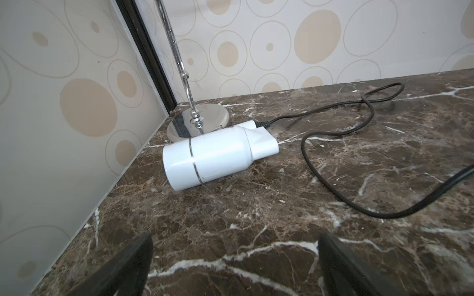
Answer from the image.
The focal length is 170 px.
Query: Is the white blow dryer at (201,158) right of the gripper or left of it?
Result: Left
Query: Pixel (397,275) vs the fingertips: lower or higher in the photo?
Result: Lower
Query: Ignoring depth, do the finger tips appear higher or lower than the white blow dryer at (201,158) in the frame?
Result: Lower
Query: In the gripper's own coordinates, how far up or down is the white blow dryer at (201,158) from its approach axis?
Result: Down: 23 mm
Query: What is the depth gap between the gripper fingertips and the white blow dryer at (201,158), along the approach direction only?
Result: 128 mm
